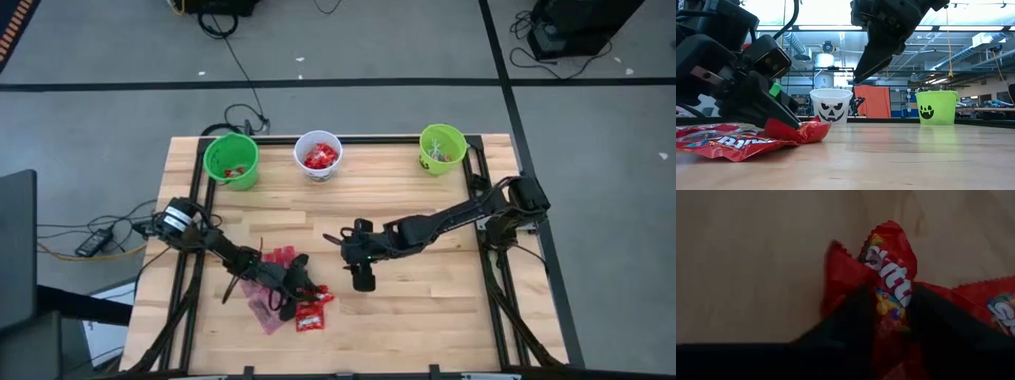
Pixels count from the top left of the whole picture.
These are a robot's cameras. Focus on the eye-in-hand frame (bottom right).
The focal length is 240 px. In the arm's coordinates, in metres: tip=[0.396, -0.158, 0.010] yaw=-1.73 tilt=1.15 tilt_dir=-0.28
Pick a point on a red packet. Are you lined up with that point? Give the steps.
Red packet: at (887, 271)
Where the gripper would land, going straight down: (893, 297)
Offset right in the image ≈ -0.006 m
Offset up in the image ≈ 0.006 m
Image right, in the arm's axes = (cos(yaw), sin(yaw)) = (cos(-1.73), sin(-1.73)) = (-0.159, -0.987)
Image up, in the arm's axes = (-sin(yaw), cos(yaw)) = (0.987, -0.159)
Move = offset right × image right + offset up × image up = -0.006 × (-0.159, -0.987) + 0.006 × (0.987, -0.159) = (0.007, 0.005) m
Goal = tip + move = (0.396, -0.158) + (0.007, 0.005) = (0.403, -0.153) m
Distance to move = √(0.007² + 0.005²) = 0.009 m
Lined up (within 0.02 m)? 0.009 < 0.02, so yes
